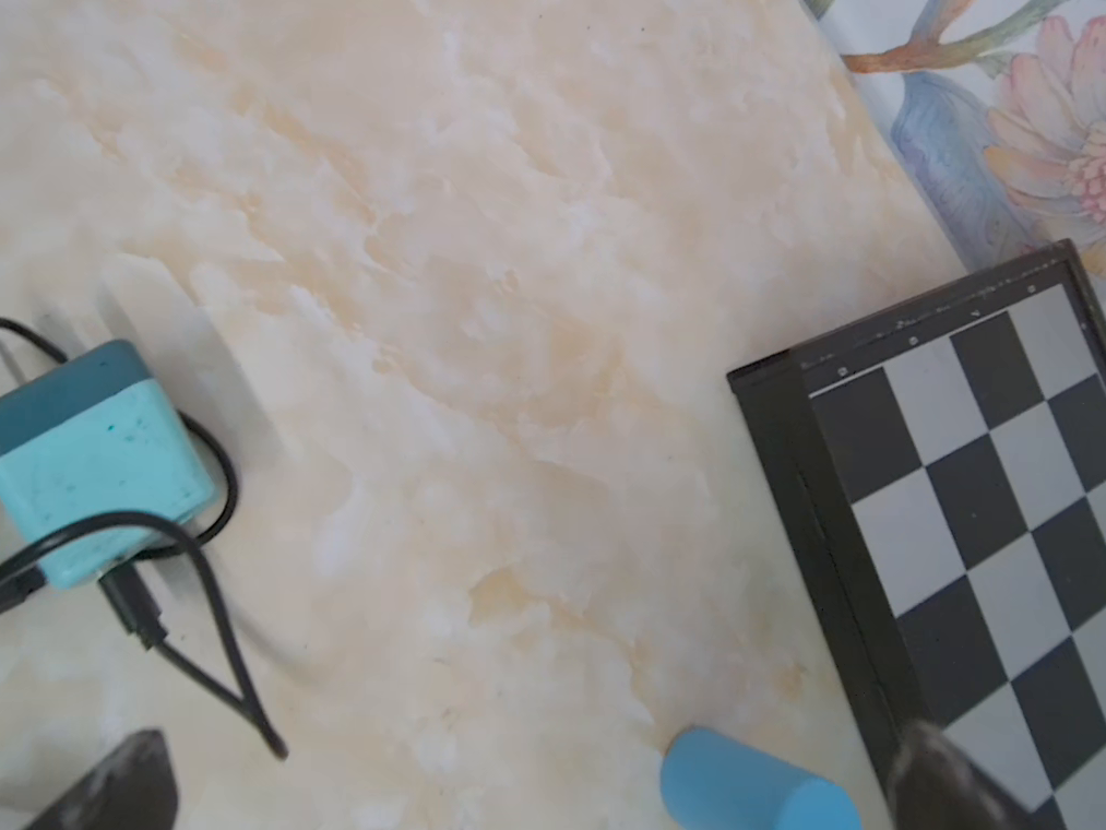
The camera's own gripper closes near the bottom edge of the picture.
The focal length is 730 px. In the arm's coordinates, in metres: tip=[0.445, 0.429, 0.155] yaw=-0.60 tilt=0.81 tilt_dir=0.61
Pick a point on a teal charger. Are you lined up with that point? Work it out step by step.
Teal charger: pixel (93, 465)
Where the gripper would land, going straight down: (373, 678)
Error right in the image ≈ -0.075 m
Error up in the image ≈ 0.049 m
Image right, in the arm's axes = (cos(yaw), sin(yaw)) = (cos(-0.60), sin(-0.60)) = (0.825, -0.565)
Image up, in the arm's axes = (-sin(yaw), cos(yaw)) = (0.565, 0.825)
Move = error right × image right + error up × image up = -0.075 × (0.825, -0.565) + 0.049 × (0.565, 0.825) = (-0.034, 0.083) m
New position = tip + move = (0.445, 0.429) + (-0.034, 0.083) = (0.411, 0.512) m
Distance to move = √((-0.034)² + 0.083²) = 0.090 m
Lined up (within 0.02 m)? 0.090 ≥ 0.02, so no
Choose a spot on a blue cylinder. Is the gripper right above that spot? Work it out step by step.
Blue cylinder: pixel (761, 817)
Where the gripper would land, going straight down: (373, 678)
Error right in the image ≈ 0.099 m
Error up in the image ≈ -0.031 m
Image right, in the arm's axes = (cos(yaw), sin(yaw)) = (cos(-0.60), sin(-0.60)) = (0.825, -0.565)
Image up, in the arm's axes = (-sin(yaw), cos(yaw)) = (0.565, 0.825)
Move = error right × image right + error up × image up = 0.099 × (0.825, -0.565) + (-0.031) × (0.565, 0.825) = (0.064, -0.082) m
New position = tip + move = (0.445, 0.429) + (0.064, -0.082) = (0.509, 0.347) m
Distance to move = √(0.064² + (-0.082)²) = 0.104 m
Lined up (within 0.02 m)? 0.104 ≥ 0.02, so no
